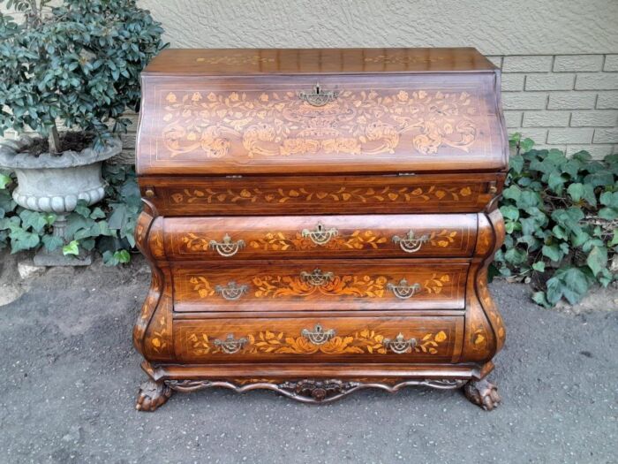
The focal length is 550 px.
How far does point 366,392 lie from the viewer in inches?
96.8

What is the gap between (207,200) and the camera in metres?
2.03

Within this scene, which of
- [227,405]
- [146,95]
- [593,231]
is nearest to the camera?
[146,95]

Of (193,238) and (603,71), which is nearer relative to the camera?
(193,238)

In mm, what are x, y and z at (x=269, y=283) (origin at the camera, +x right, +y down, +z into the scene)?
(-155, 202, 2186)

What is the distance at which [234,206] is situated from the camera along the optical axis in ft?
6.70

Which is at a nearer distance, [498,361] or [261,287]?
[261,287]

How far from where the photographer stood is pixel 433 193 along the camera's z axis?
2.02 m

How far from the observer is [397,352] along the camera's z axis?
7.38 feet

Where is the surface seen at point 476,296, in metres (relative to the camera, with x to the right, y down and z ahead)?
(0.66, 0.26, 2.21)

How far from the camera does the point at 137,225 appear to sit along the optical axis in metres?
2.09

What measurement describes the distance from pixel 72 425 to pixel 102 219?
1.31m

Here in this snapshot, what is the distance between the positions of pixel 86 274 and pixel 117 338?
640 millimetres

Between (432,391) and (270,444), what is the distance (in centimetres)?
76

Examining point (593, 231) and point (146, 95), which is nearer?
point (146, 95)

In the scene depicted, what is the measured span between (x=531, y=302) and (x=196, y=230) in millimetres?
1996

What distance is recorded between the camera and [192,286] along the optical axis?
2.18 metres

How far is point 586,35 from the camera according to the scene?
3.10m

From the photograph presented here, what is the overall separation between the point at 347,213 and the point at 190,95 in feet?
2.33

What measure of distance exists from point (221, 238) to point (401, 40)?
1.74 metres

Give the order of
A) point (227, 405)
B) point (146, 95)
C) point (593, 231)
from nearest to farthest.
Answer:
1. point (146, 95)
2. point (227, 405)
3. point (593, 231)

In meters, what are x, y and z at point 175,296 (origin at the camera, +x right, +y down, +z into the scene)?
(-0.53, 0.26, 2.20)

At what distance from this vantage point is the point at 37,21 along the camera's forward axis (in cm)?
271
